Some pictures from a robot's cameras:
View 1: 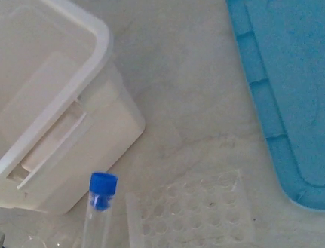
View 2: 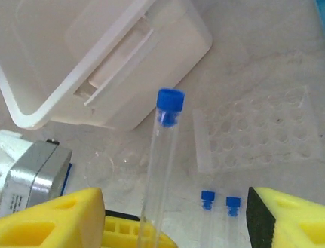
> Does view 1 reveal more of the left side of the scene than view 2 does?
No
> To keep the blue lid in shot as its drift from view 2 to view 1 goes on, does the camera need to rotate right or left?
Left
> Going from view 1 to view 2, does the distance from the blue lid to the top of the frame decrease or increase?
Decrease
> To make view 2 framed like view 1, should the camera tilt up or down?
Up
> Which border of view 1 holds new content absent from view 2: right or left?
Right
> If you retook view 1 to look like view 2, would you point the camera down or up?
Down
